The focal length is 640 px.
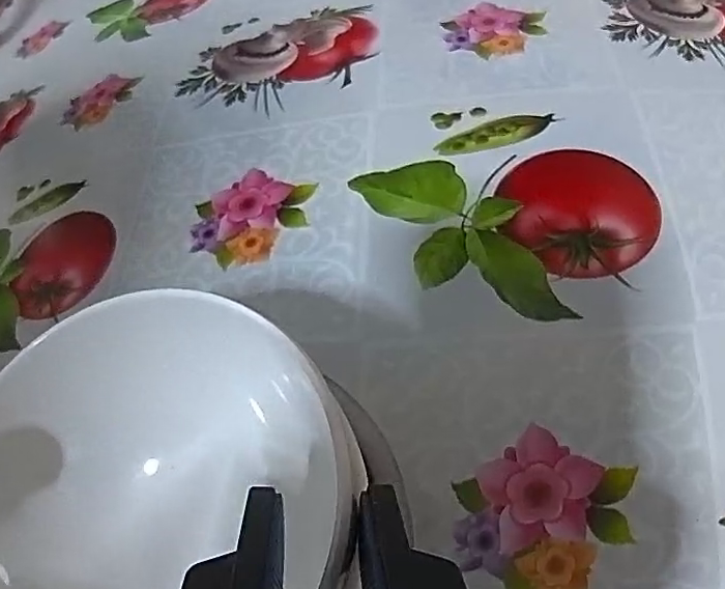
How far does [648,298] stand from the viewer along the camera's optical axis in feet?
0.710

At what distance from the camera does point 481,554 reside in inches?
7.19

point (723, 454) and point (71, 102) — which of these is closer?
point (723, 454)

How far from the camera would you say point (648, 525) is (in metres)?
0.174

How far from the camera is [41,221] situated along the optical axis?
1.062ft

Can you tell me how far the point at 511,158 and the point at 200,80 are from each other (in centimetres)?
19.5

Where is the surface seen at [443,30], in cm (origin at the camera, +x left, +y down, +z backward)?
(-4.7, -14.6, -33.1)

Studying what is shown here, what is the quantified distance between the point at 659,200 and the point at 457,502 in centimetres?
14.5

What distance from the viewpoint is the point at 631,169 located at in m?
0.250

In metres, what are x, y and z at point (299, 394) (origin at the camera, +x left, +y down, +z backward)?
(0.014, 0.022, -0.138)

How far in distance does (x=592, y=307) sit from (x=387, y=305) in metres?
0.076

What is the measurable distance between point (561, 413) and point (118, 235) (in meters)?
0.222

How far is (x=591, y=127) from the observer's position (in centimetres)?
26.7

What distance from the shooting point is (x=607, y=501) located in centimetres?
18.2

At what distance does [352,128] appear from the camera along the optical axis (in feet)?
0.986

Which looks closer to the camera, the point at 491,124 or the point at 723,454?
the point at 723,454

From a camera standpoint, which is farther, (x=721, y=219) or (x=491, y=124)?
(x=491, y=124)

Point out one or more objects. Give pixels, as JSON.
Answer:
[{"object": "steel bowl", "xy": [381, 466]}]
